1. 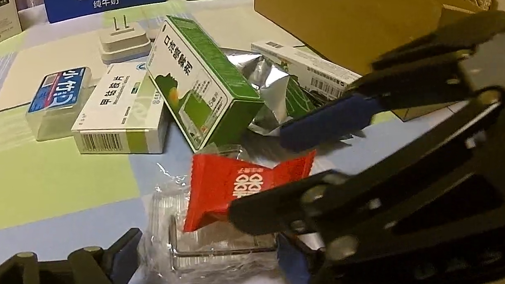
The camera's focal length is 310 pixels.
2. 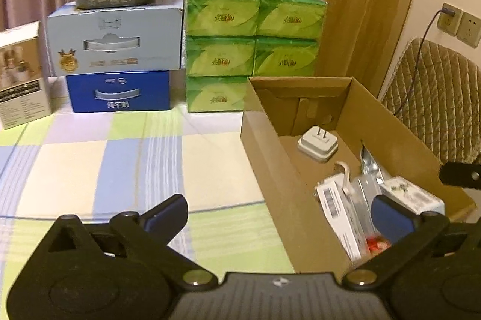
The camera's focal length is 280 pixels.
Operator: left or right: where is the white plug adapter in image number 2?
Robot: Right.
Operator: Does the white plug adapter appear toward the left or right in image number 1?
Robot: Left.
